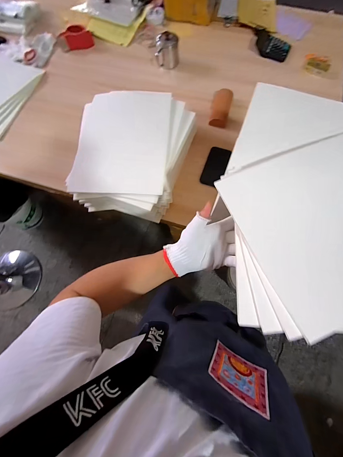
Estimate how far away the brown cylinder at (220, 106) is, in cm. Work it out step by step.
Opposite edges: (225, 88), (215, 127)
Physical size ≈ 15.4 cm
Size in pixels = √((225 − 215)² + (127 − 88)²) = 40 px
Focal length ≈ 220 px
Depth = focal length × physical size / size in pixels = 220 × 15.4 / 40 = 84.7 cm
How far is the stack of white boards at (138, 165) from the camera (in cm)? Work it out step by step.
Opposite edges: (151, 91), (121, 212)
Physical size ≈ 39.9 cm
Size in pixels = √((151 − 121)² + (212 − 91)²) = 125 px
Depth = focal length × physical size / size in pixels = 220 × 39.9 / 125 = 70.2 cm
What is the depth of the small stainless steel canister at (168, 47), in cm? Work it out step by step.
Opposite edges: (167, 30), (167, 69)
Physical size ≈ 16.2 cm
Size in pixels = 69 − 30 = 39 px
Depth = focal length × physical size / size in pixels = 220 × 16.2 / 39 = 91.4 cm
